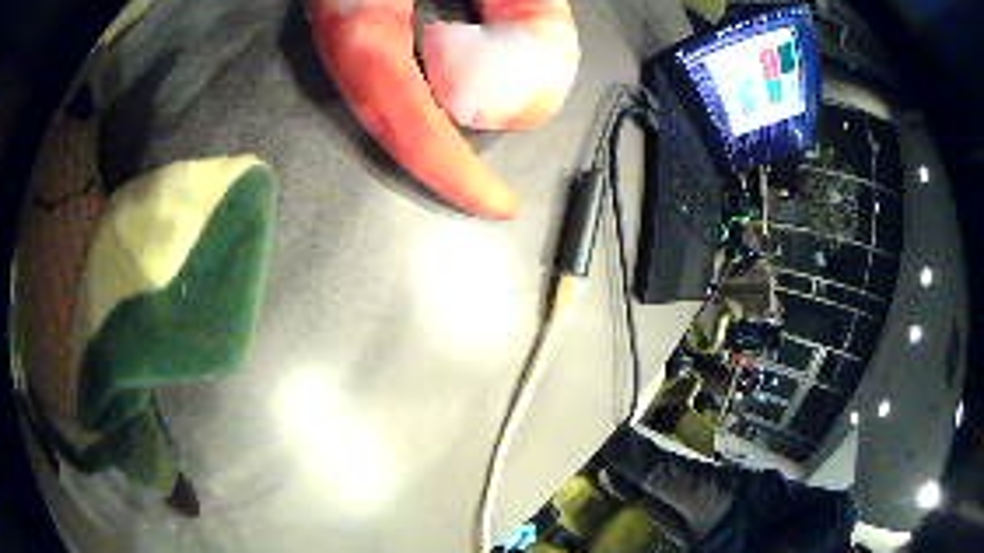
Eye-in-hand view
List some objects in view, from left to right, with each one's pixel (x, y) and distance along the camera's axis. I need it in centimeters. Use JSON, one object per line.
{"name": "yellow-green chair", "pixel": [583, 505], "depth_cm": 162.1}
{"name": "yellow-green chair", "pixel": [677, 393], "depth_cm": 197.6}
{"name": "yellow-green chair", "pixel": [695, 428], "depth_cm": 169.8}
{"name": "yellow-green chair", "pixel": [709, 334], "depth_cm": 214.6}

